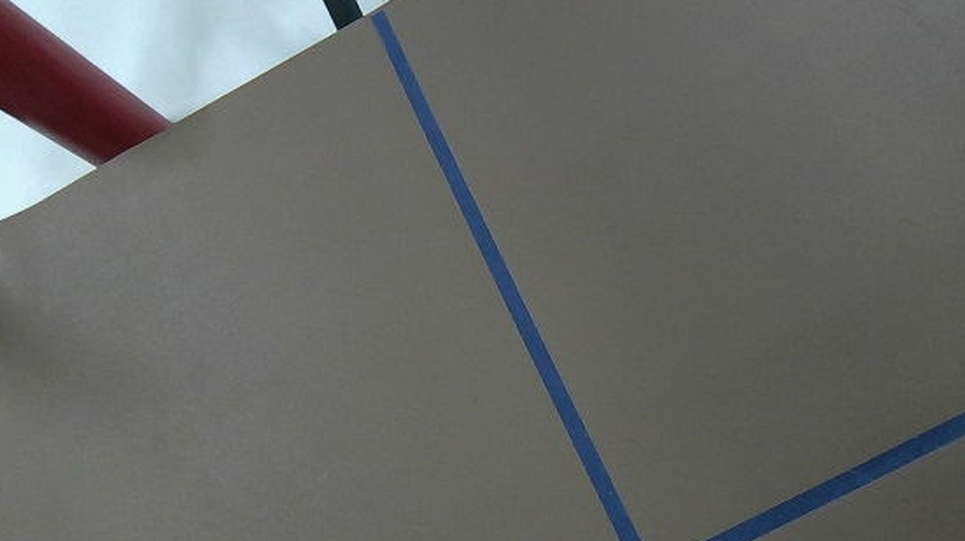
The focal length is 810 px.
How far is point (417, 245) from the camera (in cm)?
48.8
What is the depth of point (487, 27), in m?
0.52
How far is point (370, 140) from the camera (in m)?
0.51
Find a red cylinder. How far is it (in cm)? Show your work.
Location: (44, 83)
Edge pixels: (28, 123), (79, 54)
Span in pixels = √((79 − 28)² + (123 − 54)²) = 86 px
Actual span ≈ 5.8 cm
Distance = focal length × actual span ÷ span in pixels = 810 × 5.8 ÷ 86 = 54.6 cm
